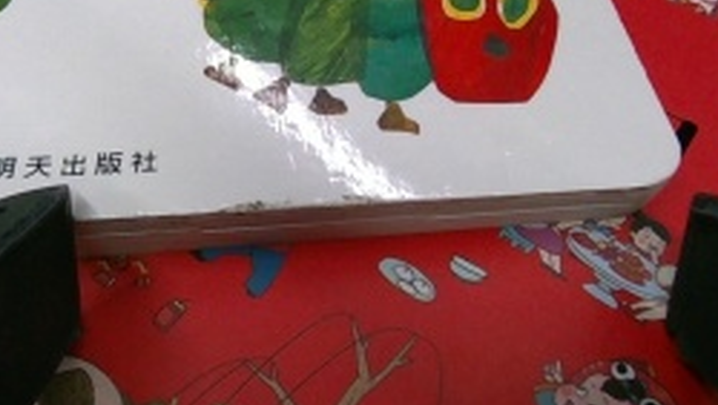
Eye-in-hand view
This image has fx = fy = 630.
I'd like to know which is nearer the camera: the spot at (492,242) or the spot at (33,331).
The spot at (33,331).
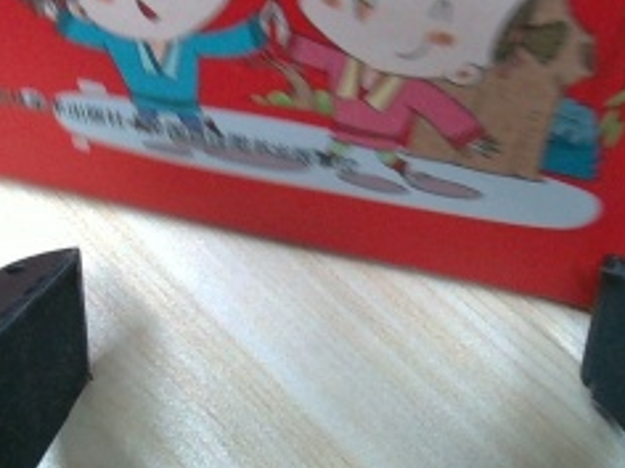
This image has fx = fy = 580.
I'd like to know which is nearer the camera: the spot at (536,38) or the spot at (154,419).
The spot at (536,38).
